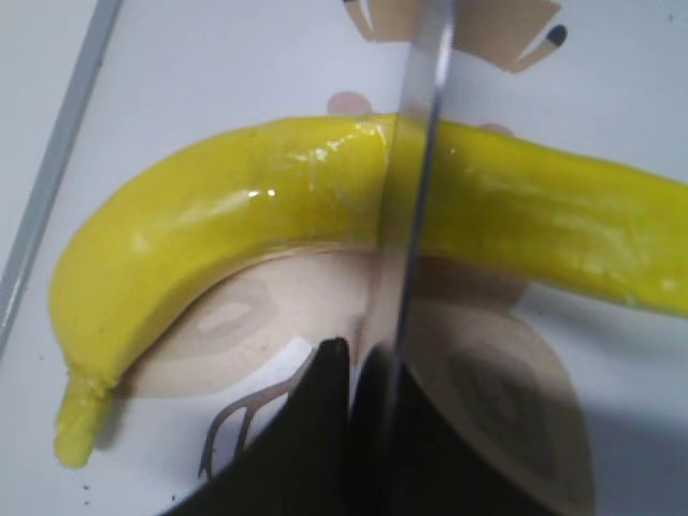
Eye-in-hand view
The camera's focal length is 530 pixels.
Q: Tell me how far into the scene the banana located at x=214, y=225 sits, measured from the camera.
A: 0.121 m
Q: Tell me how far into the scene the surface at x=389, y=135 sits, measured from the camera.
A: 0.121 m
Q: Tell me how far into the scene the surface at x=427, y=264 sits, measured from the camera.
A: 0.145 m
